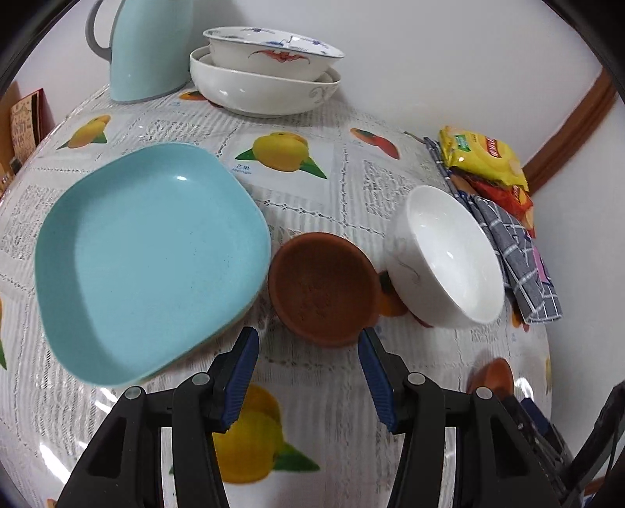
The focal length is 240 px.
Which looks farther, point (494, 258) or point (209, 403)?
point (494, 258)

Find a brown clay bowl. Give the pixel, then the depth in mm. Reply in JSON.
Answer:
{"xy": [324, 289], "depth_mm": 144}

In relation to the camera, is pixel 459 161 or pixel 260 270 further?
pixel 459 161

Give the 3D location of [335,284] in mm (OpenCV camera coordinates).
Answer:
(14, 18, 146)

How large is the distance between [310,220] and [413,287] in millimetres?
95

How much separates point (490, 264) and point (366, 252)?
122 mm

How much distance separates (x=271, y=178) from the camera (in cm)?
20.1

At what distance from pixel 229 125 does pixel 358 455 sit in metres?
0.319

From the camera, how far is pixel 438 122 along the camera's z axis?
395 millimetres

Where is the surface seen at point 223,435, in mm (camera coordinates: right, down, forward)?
(-49, 98, 97)

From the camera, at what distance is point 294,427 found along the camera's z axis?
113 millimetres

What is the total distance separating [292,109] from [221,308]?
220 millimetres

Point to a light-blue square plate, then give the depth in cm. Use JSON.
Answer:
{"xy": [152, 258], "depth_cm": 12.3}

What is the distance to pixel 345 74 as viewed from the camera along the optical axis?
1.088 feet

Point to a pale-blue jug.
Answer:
[144,47]

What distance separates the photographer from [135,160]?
13.0cm

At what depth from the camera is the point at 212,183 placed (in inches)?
5.60

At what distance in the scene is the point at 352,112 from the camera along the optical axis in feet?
1.160

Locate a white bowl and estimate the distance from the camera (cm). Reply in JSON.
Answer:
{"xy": [449, 258], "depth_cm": 20.5}

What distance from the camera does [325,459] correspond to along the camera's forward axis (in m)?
0.106

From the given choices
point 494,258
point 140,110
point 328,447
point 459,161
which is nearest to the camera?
point 328,447
